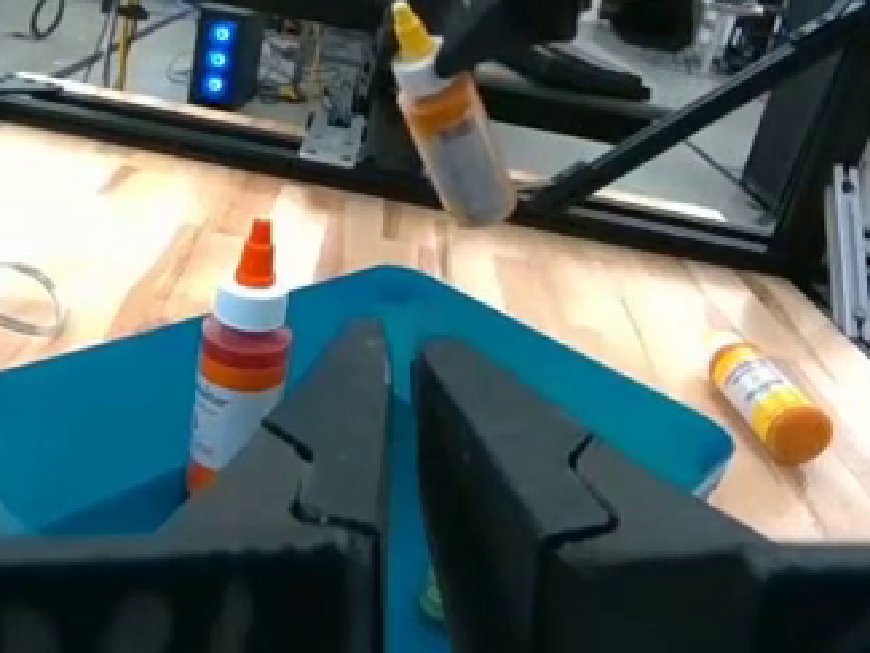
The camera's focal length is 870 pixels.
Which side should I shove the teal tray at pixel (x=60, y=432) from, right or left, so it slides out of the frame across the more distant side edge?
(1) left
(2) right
1
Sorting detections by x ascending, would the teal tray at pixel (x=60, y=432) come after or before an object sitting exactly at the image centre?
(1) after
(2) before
2
